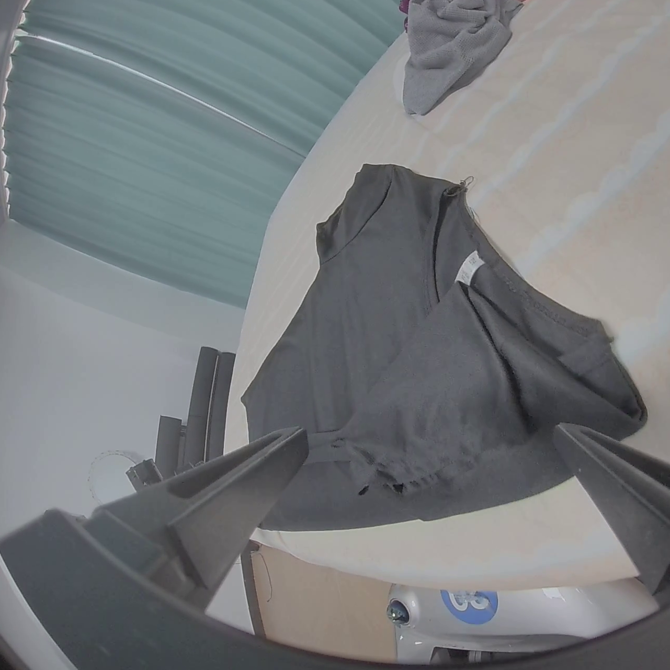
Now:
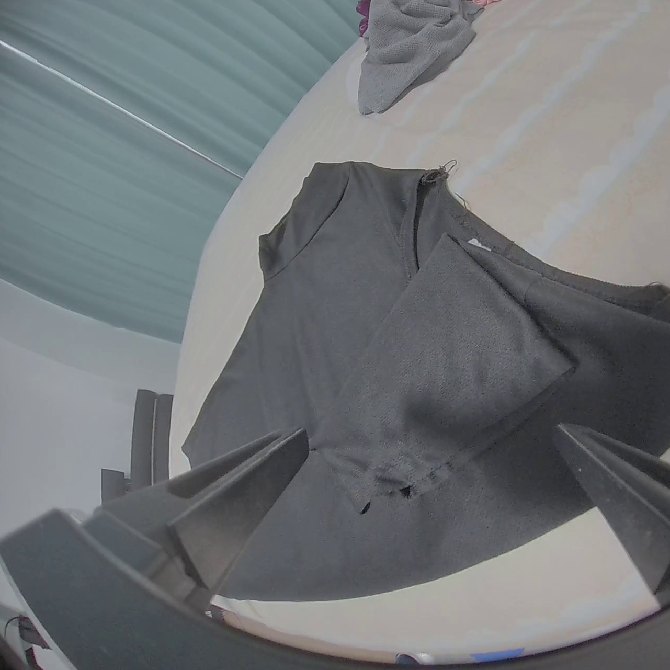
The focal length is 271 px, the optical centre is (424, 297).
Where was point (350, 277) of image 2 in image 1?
[385, 270]
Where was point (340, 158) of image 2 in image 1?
[385, 159]
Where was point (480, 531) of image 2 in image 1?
[444, 475]
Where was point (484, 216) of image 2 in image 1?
[488, 232]
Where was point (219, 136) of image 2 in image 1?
[280, 118]
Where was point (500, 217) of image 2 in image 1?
[500, 234]
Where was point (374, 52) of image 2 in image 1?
[415, 57]
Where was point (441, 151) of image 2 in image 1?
[464, 164]
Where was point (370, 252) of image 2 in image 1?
[402, 251]
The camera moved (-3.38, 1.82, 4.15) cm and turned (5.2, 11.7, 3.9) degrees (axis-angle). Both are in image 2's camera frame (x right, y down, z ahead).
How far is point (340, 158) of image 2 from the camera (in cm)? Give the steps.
Match in image 1: (385, 159)
Lens distortion: too large to triangulate
Estimated depth ≈ 33.0 cm
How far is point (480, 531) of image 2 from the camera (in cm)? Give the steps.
Match in image 1: (444, 475)
Lens distortion: too large to triangulate
Estimated depth ≈ 9.6 cm
